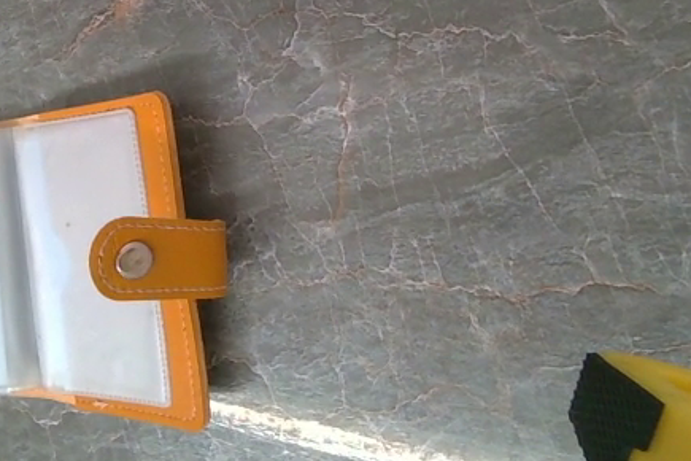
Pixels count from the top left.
What's the approach distance from the fingertips to the card holder at column 45, row 255 in centimetres? Format: JSON
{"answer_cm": 11.0}
Side offset from my fingertips to the card holder at column 45, row 255 in centimetres? Format: JSON Positive means left.
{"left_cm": 7.9}
